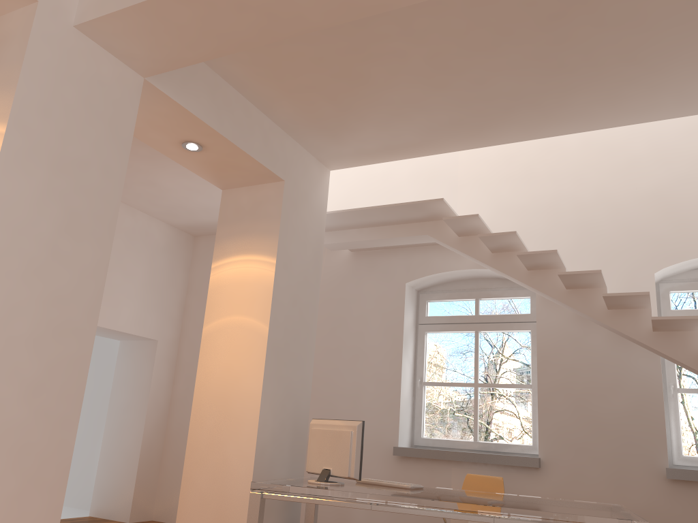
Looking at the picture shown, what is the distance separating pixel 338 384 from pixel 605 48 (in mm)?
4022

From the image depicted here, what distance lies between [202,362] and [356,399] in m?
1.96

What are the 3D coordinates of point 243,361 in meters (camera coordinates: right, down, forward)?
(-0.79, 0.75, 4.53)

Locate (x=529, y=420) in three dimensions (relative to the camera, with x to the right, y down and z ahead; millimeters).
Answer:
(2187, 1923, 7304)

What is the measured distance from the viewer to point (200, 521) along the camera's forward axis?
4.30 m

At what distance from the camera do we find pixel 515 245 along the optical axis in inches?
195

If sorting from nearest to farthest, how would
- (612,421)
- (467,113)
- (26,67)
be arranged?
(26,67) < (467,113) < (612,421)

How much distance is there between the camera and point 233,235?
4.93 meters

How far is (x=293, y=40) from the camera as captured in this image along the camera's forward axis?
375cm

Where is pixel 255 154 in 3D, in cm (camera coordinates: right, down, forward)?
(-69, -80, 451)

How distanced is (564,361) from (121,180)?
3954 mm

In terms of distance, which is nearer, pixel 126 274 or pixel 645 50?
pixel 645 50

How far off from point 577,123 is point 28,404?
13.0 feet

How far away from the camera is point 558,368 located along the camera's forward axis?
533 cm

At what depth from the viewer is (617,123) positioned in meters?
4.41

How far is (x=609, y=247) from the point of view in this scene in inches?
214

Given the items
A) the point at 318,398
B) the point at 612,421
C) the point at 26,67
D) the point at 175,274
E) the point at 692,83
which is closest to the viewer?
the point at 26,67

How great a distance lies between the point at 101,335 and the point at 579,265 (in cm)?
527

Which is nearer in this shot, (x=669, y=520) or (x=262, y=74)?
(x=262, y=74)

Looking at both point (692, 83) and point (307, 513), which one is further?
point (307, 513)

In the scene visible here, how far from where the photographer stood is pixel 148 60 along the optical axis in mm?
3369

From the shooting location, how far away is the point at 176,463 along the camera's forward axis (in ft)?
22.6

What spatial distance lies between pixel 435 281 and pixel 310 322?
5.91 ft
